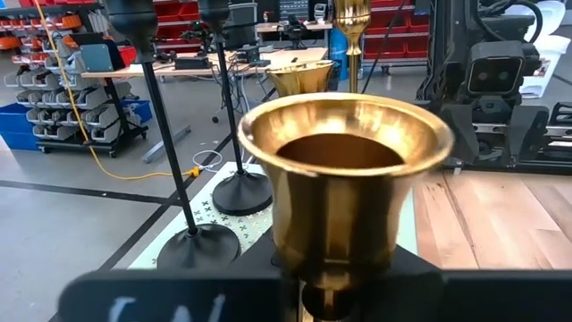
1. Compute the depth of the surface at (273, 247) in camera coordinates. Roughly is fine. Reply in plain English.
Measured from the camera, the surface at (273, 247) is 7 cm away.
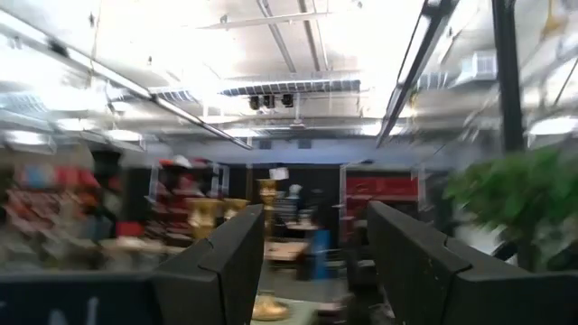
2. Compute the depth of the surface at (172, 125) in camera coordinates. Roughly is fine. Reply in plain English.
Measured from the camera, the surface at (172, 125) is 525 cm away.
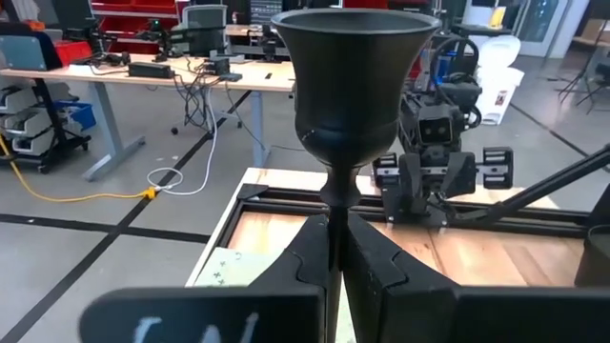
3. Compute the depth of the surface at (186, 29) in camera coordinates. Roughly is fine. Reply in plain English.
Measured from the camera, the surface at (186, 29) is 254 cm away.
